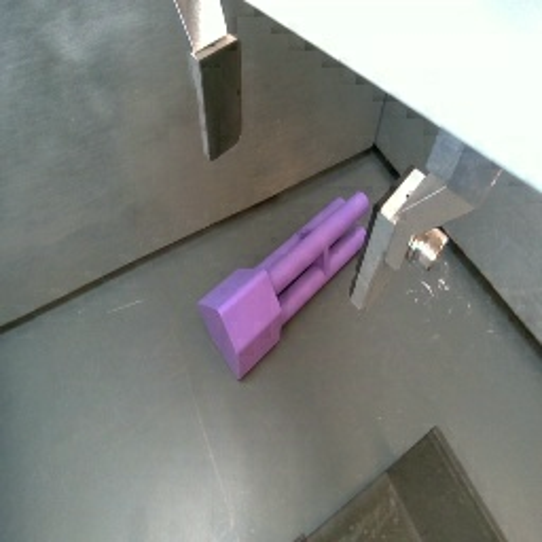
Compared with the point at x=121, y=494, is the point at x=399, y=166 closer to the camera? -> Nope.
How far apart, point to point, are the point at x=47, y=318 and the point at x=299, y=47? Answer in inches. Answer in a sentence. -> A straight line from the point at x=47, y=318 to the point at x=299, y=47 would be 11.5 inches long.
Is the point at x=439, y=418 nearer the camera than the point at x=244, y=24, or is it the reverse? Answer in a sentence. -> Between the point at x=439, y=418 and the point at x=244, y=24, the lens is nearest to the point at x=439, y=418.
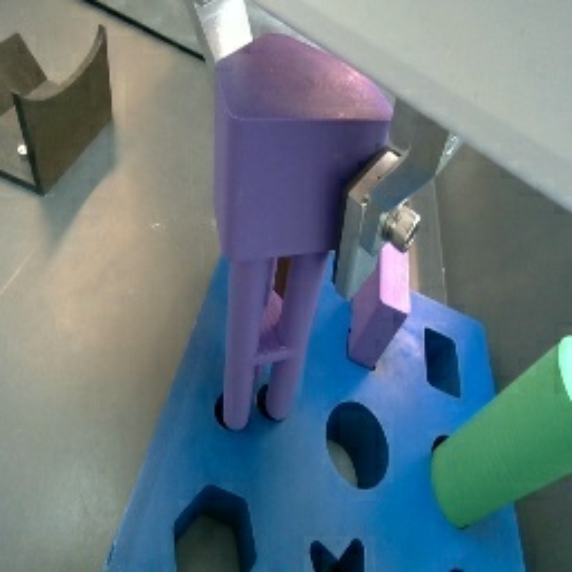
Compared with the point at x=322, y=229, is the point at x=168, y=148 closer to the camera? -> Nope.
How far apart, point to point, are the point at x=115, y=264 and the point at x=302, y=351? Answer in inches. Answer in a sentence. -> A straight line from the point at x=115, y=264 to the point at x=302, y=351 would be 7.6 inches long.
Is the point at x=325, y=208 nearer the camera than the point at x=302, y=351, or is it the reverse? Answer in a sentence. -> Between the point at x=325, y=208 and the point at x=302, y=351, the lens is nearest to the point at x=325, y=208.
